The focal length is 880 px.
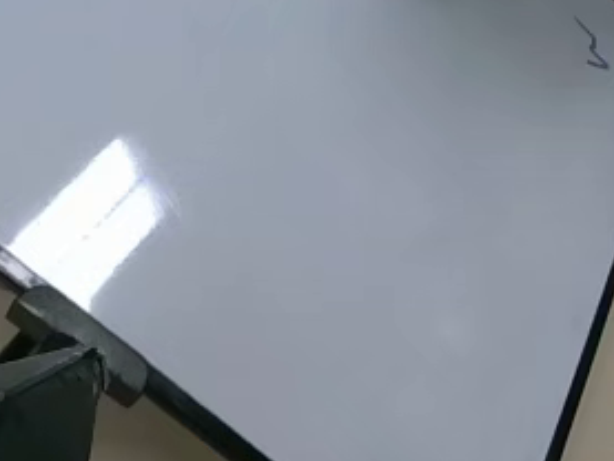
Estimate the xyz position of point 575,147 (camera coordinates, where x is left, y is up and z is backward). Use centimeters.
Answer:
(-9.6, 2.9, -31.4)

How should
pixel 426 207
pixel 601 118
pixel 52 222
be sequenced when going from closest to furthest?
pixel 52 222, pixel 426 207, pixel 601 118

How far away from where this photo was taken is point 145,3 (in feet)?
0.805

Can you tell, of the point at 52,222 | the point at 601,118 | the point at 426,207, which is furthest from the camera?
the point at 601,118

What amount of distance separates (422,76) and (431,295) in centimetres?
8.2

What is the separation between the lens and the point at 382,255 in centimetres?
24.6

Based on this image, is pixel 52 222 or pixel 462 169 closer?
pixel 52 222

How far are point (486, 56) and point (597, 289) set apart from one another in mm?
92

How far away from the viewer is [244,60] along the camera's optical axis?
0.835 feet

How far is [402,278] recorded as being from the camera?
0.246 m

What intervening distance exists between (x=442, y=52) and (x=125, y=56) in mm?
118

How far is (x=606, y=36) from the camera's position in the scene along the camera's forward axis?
14.29 inches

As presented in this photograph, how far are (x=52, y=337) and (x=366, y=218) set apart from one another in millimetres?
99

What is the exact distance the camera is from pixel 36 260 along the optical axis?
0.637ft

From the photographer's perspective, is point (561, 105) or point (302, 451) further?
point (561, 105)

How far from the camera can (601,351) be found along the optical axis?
0.891 feet

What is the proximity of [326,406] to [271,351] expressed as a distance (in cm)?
2.0

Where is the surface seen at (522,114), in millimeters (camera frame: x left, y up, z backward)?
(-75, 40, -308)

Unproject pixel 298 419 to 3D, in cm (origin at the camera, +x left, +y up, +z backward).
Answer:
(0.2, -4.6, -20.8)

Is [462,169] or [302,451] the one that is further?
[462,169]

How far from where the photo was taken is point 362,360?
226mm

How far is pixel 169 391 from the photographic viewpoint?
0.195 metres

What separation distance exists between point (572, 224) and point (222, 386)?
5.77 inches
